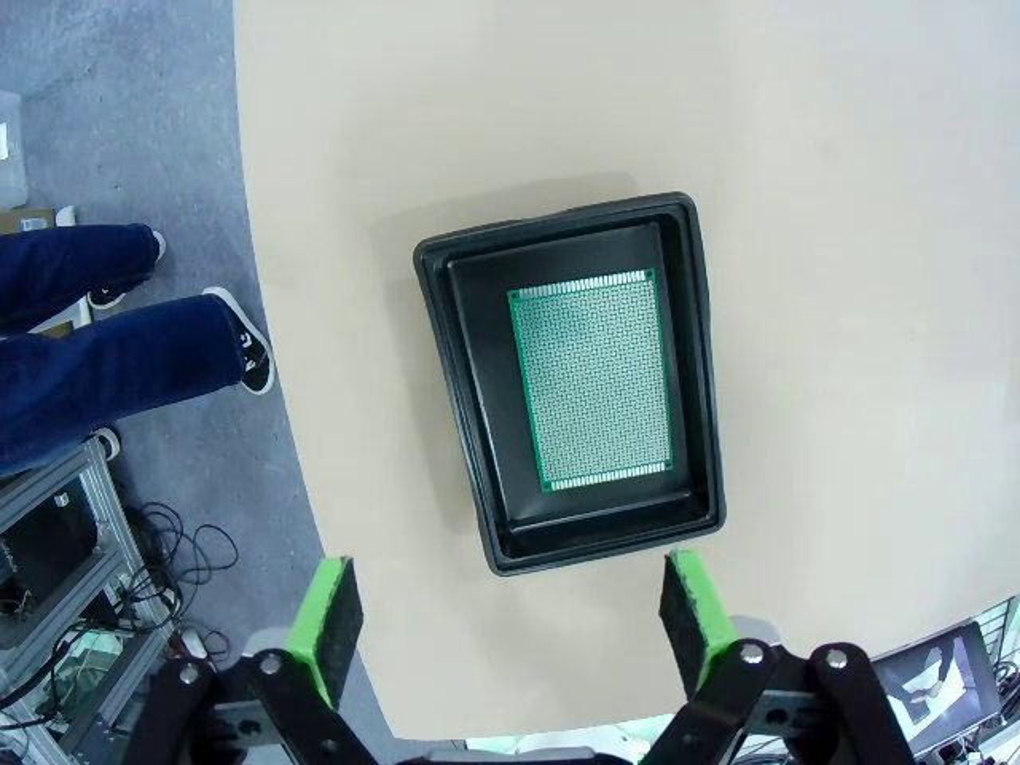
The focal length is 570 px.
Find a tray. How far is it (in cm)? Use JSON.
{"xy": [450, 341], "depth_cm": 27.7}
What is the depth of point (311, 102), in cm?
26.5
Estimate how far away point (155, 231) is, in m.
1.071
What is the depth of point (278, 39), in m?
0.252
